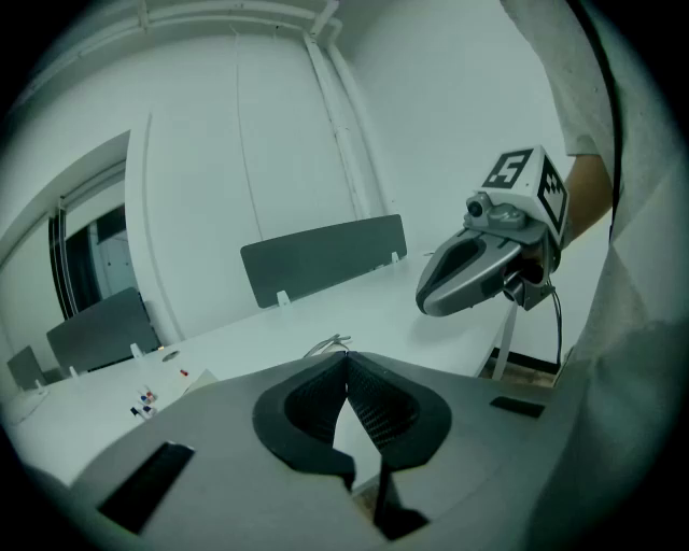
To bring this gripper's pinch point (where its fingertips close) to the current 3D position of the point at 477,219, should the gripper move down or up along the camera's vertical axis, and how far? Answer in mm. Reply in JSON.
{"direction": "up", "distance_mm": 114}

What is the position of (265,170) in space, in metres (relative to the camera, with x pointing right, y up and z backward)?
(-0.374, 0.487, -0.649)

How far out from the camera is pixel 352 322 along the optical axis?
381mm

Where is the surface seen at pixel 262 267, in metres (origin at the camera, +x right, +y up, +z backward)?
(-0.303, 0.023, -0.560)

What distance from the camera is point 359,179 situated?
2.655 feet

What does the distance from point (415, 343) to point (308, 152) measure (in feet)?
3.187

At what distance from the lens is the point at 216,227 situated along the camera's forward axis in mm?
570

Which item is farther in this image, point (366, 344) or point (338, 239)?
point (338, 239)

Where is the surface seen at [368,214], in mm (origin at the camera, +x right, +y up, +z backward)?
(128, 316, -838)

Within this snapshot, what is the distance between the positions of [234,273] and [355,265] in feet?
1.795

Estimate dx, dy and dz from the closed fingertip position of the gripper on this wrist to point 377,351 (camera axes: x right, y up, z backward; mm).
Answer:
(48, -81, -153)

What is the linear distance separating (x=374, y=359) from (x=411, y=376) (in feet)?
0.099

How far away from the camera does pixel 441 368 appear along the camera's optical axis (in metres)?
0.188

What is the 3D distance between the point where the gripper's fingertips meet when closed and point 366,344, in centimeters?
19.7

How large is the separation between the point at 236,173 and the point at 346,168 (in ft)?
1.884

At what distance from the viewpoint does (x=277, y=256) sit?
23.09 inches

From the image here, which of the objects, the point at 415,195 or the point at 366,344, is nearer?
the point at 366,344

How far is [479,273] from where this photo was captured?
4.50 inches

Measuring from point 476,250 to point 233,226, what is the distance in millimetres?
789

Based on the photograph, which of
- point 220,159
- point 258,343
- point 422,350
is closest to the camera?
point 422,350

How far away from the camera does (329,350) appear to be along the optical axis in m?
0.293

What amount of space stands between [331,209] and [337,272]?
0.359 meters

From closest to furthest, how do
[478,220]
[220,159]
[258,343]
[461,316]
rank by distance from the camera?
1. [478,220]
2. [461,316]
3. [258,343]
4. [220,159]

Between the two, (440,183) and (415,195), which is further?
(415,195)

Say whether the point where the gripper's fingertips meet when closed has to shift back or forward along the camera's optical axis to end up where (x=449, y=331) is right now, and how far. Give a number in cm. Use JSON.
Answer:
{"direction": "forward", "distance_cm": 14.3}

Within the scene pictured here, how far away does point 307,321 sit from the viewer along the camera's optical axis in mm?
441

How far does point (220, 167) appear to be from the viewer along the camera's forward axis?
0.545 meters
